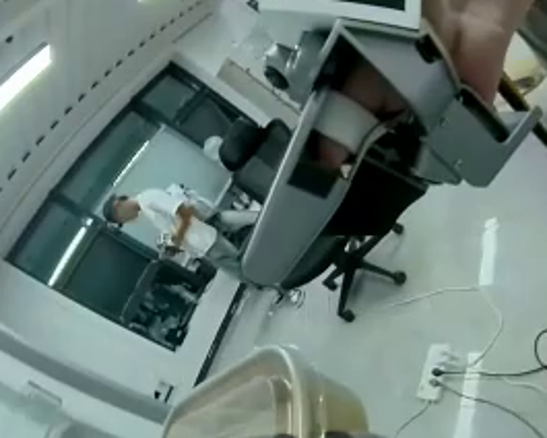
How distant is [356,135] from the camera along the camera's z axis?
138 millimetres

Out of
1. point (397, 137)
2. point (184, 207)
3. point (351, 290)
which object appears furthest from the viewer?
point (184, 207)

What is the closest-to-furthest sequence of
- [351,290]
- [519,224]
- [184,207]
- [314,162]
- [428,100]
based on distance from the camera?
[428,100]
[314,162]
[519,224]
[351,290]
[184,207]

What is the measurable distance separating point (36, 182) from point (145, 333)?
7.498 feet

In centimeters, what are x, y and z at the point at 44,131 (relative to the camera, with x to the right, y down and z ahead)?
(-265.3, -110.6, 331.3)

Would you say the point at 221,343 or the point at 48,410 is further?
the point at 221,343

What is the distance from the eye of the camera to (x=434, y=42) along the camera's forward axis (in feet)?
0.365

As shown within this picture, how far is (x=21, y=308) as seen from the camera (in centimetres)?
307.8

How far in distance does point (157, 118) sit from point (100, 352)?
3.207 metres

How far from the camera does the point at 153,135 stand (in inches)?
173.58

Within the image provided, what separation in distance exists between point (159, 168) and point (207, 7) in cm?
274.3

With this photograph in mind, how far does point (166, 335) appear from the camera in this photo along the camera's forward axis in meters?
3.552

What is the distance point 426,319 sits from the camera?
1148 mm

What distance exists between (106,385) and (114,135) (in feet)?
15.041

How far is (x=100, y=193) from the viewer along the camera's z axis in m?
3.970

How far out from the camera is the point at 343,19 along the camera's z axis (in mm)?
115

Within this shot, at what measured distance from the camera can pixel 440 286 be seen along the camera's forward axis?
1193mm

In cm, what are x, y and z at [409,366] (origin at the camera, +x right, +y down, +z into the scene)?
(54.4, 58.1, 107.2)

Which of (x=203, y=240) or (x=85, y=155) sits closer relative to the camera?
(x=203, y=240)

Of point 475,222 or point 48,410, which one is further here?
point 475,222

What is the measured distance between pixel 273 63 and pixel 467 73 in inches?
4.13

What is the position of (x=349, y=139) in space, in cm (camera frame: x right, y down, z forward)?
(3.4, -3.6, 13.9)

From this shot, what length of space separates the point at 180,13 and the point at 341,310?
4784 millimetres
